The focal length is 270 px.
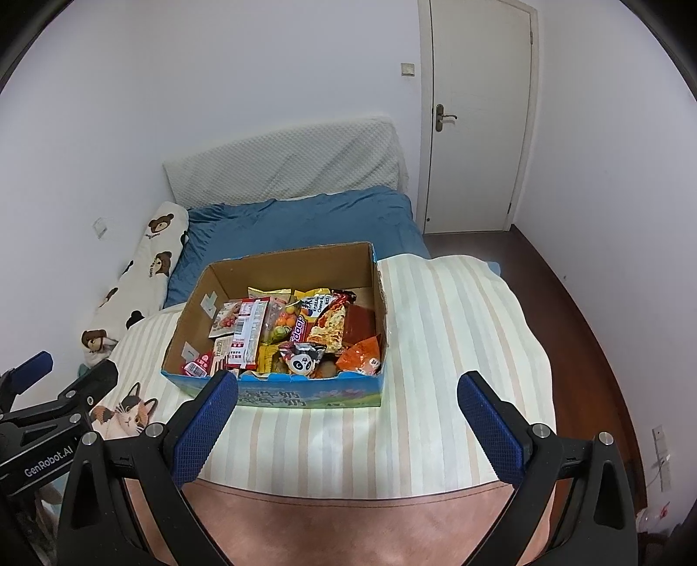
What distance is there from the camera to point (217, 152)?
1401 mm

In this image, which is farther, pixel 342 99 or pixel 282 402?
pixel 342 99

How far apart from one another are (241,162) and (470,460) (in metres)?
1.835

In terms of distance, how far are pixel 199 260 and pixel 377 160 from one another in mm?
1263

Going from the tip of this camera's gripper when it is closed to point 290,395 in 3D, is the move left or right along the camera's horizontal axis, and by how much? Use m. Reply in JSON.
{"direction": "left", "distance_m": 0.083}

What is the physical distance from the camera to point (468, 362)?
1.332 ft

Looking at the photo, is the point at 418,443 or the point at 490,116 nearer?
the point at 418,443

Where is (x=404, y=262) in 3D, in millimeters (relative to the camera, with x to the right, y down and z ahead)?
(129, -73, 601)

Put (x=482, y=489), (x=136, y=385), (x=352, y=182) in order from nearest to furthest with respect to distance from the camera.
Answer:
(x=482, y=489)
(x=136, y=385)
(x=352, y=182)

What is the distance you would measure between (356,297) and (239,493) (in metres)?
0.437

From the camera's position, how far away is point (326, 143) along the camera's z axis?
4.759 ft

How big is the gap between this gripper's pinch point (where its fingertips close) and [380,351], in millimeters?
268

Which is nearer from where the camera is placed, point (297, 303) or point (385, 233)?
point (297, 303)

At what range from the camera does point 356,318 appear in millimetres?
488

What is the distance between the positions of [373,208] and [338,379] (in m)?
1.391

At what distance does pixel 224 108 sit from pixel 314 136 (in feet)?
1.906

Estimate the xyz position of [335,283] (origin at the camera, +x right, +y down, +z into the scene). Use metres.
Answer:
(-0.025, -0.023, 0.564)

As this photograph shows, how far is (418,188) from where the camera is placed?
5.920ft

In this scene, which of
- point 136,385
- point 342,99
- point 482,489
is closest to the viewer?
point 482,489

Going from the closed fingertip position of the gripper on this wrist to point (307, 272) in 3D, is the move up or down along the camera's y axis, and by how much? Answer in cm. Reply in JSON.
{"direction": "up", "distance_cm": 8.1}

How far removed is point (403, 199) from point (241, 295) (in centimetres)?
134.7

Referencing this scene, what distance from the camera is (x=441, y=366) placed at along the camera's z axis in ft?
1.354

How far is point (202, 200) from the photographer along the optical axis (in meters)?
1.703

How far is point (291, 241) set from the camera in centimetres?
142.8

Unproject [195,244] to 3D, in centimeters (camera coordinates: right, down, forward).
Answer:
(-97.2, -32.2, 150.2)

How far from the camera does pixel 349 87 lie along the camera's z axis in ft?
3.735

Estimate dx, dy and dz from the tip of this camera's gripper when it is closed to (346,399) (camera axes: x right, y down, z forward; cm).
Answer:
(-0.2, 11.6, 23.8)
